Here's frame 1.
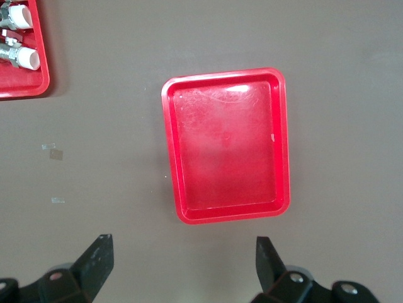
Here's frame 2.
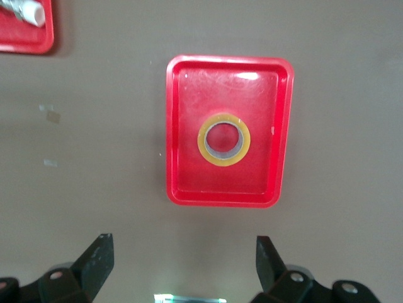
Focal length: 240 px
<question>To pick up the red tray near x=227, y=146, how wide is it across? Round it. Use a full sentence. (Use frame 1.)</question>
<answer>The real width of the red tray near x=227, y=146 is roughly 27 cm.</answer>
